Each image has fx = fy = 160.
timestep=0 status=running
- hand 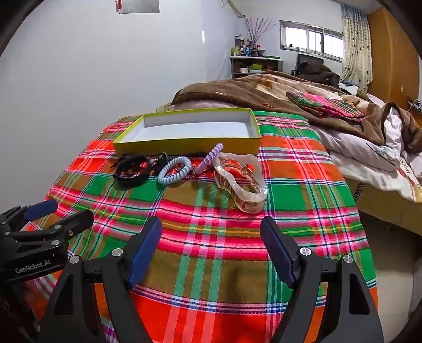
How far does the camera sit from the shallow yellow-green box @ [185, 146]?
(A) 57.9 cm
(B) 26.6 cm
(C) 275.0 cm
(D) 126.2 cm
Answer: (B)
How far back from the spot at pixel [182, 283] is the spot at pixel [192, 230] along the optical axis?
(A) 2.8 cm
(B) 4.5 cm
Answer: (B)
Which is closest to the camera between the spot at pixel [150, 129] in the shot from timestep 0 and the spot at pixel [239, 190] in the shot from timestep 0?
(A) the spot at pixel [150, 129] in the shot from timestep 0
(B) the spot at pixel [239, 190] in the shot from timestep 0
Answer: (B)
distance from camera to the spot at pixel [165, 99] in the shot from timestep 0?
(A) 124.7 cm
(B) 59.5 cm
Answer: (A)
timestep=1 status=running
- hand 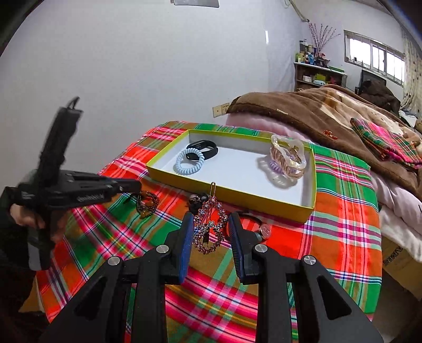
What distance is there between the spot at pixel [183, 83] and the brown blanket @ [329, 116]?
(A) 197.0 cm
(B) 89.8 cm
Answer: (B)
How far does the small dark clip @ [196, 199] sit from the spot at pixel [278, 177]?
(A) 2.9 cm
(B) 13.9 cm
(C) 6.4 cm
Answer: (B)
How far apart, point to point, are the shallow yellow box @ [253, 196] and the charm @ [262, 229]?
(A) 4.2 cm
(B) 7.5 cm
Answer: (A)
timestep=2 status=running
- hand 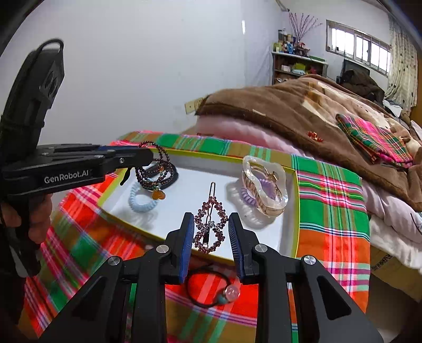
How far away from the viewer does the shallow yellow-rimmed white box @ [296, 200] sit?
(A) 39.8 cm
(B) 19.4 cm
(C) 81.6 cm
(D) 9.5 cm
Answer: (B)
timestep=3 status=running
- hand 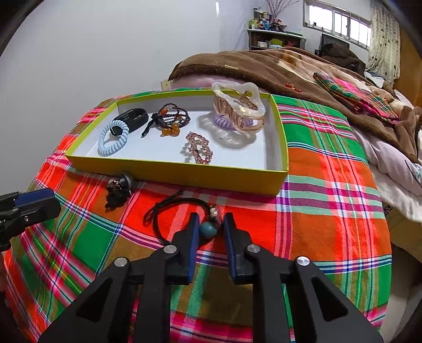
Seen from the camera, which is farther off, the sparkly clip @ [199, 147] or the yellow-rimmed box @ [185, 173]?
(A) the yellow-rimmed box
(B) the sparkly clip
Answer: (B)
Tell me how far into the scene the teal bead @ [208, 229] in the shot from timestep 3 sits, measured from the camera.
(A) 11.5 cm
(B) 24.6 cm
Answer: (A)
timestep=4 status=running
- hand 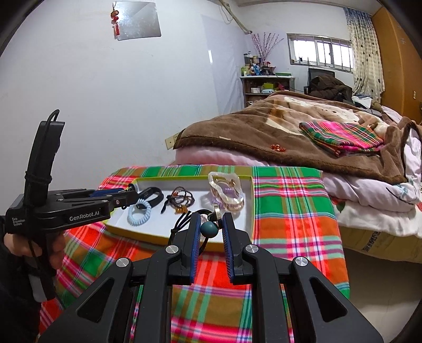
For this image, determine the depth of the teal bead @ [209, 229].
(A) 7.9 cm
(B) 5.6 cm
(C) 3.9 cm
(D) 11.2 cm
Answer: (D)
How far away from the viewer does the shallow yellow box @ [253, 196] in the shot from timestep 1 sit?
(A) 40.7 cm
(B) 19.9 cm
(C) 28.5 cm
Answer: (B)
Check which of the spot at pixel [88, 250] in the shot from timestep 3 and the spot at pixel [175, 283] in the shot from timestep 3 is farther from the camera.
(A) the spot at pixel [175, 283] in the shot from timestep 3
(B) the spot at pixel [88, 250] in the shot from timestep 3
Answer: (B)
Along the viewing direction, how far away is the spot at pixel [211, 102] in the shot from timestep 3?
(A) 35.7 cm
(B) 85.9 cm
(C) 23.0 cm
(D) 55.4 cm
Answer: (C)
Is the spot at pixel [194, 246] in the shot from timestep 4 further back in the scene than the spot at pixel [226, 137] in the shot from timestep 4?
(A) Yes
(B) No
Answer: (B)
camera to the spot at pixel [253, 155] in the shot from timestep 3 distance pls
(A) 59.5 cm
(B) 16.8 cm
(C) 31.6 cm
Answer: (B)
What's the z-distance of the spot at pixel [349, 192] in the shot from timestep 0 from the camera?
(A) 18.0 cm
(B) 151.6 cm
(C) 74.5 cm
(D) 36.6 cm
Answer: (A)
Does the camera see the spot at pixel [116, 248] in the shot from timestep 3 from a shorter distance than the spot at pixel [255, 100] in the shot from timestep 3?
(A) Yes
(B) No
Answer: (A)
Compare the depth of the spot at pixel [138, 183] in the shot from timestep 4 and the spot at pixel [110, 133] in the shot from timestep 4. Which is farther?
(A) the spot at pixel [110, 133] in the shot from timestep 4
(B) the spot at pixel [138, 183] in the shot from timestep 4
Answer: (A)
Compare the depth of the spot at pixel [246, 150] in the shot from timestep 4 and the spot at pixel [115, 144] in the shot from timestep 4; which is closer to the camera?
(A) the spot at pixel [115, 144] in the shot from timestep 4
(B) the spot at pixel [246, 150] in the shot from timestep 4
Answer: (B)
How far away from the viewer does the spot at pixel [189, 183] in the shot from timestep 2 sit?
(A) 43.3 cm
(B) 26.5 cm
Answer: (B)
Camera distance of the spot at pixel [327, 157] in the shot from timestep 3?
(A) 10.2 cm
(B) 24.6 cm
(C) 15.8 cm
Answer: (C)
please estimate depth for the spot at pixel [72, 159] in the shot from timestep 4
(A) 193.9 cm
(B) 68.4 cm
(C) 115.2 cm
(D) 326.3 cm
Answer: (B)
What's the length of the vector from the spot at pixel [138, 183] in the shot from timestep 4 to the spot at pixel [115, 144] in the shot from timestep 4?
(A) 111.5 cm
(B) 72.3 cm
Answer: (B)
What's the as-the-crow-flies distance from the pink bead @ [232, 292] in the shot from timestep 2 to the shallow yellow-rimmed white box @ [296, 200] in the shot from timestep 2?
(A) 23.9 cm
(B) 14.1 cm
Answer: (B)
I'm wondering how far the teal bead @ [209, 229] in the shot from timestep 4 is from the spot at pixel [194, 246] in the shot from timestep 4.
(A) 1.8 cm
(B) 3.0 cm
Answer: (B)
